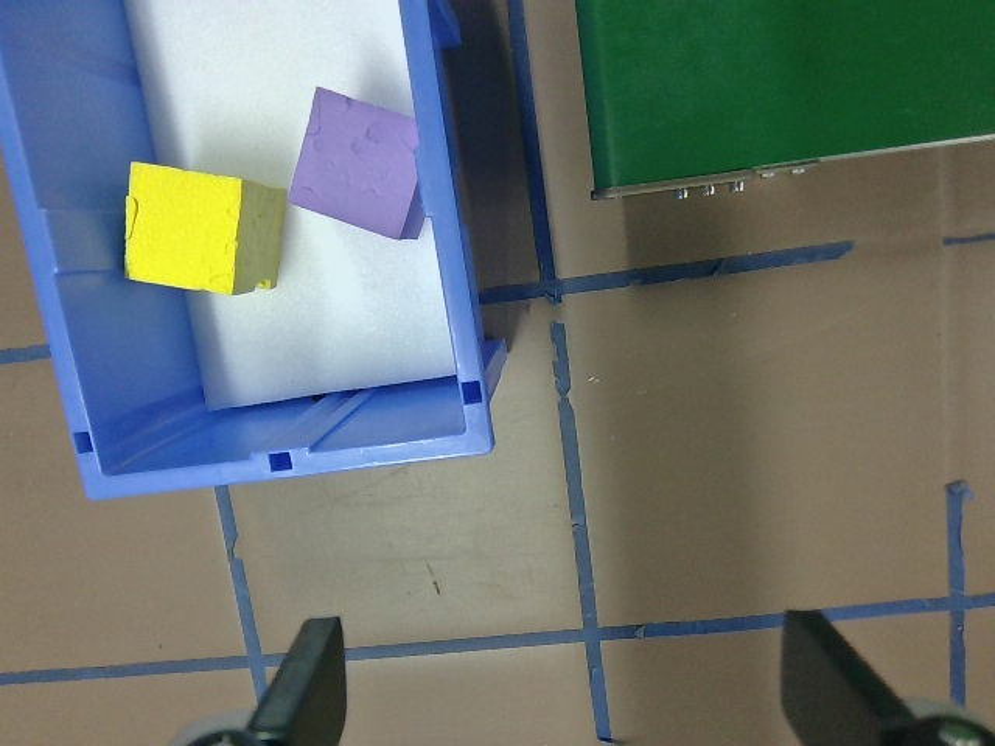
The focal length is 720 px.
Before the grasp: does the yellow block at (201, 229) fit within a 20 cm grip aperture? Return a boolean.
true
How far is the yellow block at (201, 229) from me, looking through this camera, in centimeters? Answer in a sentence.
The scene depth at the yellow block at (201, 229) is 36.7 cm.
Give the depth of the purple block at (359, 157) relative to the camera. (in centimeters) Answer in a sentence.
Relative to the camera, the purple block at (359, 157) sits at a depth of 35.7 cm.
